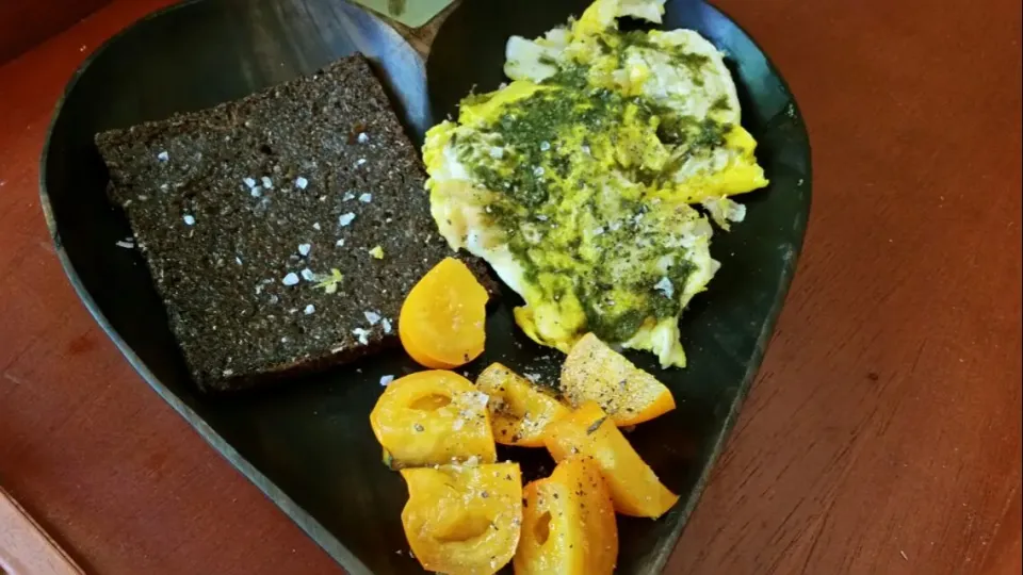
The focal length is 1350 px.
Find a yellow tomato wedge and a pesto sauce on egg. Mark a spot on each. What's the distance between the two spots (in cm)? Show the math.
Yellow tomato wedge: at (610, 460), depth ≈ 39.1 cm
Pesto sauce on egg: at (597, 181), depth ≈ 45.1 cm
Gap across the image ≈ 8.6 cm
Depth gap = 45.1 − 39.1 = 6.0 cm
Total distance = √(gap across the image² + depth gap²) = √(8.6² + 6.0²) = 10.5 cm
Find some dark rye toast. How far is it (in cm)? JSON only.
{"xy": [278, 224], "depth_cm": 44.1}
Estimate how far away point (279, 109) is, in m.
0.464
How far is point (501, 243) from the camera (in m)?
0.444
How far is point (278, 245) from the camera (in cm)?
43.7
